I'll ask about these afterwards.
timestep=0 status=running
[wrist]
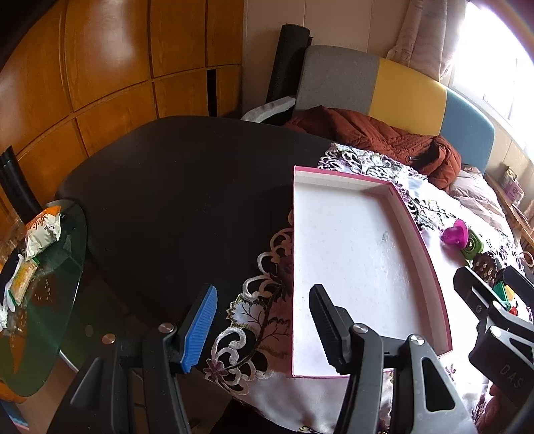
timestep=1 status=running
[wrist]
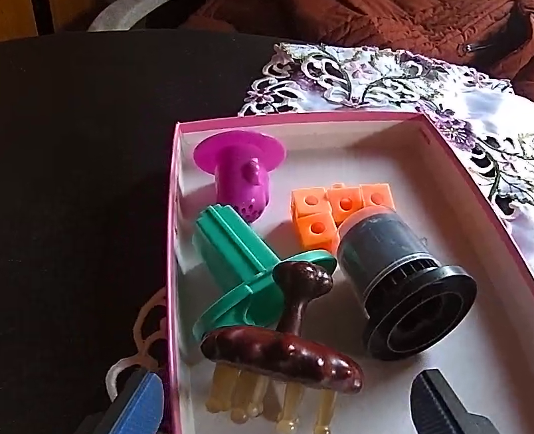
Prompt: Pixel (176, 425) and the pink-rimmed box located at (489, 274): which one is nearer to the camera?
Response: Pixel (176, 425).

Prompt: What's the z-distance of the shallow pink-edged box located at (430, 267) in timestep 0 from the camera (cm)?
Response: 19.5 centimeters.

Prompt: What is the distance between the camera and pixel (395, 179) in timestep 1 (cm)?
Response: 27.9 centimeters.

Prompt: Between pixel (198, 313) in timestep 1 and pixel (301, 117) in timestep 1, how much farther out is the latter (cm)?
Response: 8.2 centimeters.

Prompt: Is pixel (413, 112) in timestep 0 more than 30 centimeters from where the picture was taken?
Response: Yes.

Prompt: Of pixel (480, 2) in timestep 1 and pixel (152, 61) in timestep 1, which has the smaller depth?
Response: Pixel (152, 61) in timestep 1.

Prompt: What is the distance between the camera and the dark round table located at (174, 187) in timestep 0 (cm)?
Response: 32.8 centimeters.

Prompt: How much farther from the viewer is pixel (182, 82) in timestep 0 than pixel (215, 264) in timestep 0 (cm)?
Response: 52.7 centimeters.

